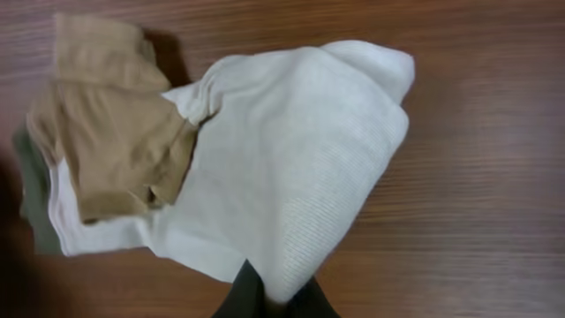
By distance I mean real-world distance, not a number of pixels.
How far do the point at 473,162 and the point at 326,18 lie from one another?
121mm

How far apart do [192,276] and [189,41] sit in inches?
6.07

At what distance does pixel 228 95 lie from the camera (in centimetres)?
16.1

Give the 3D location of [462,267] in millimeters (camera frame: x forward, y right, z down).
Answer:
(179, 115, 69)

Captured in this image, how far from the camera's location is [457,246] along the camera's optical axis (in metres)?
0.177

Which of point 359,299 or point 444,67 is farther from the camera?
point 359,299

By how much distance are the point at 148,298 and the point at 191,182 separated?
100 millimetres

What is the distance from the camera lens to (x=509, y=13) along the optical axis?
0.155 metres

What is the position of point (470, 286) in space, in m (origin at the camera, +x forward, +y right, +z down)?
(0.181, 0.122, 0.082)

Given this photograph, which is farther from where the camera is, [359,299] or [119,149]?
[359,299]

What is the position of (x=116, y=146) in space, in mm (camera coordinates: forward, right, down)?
(168, -97, -7)

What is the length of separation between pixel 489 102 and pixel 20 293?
0.343 meters

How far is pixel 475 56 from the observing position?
159 mm

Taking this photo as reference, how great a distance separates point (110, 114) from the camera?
0.554ft

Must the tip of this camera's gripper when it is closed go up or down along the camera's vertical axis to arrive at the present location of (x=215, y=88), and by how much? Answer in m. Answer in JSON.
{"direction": "up", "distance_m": 0.073}

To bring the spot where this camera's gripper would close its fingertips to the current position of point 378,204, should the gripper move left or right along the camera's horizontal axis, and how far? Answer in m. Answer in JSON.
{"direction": "right", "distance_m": 0.061}

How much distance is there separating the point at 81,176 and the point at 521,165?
26.4 centimetres

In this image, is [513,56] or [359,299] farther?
[359,299]

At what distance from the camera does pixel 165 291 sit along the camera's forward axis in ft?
0.657

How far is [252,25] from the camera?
0.167 meters

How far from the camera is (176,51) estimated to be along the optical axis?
0.569 feet

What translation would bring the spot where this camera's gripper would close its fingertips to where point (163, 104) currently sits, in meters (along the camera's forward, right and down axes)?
(0.070, -0.067, -0.066)

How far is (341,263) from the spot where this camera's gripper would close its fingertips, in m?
0.105

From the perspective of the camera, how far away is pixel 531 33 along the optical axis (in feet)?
0.509

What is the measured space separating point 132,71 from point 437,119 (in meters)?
0.180
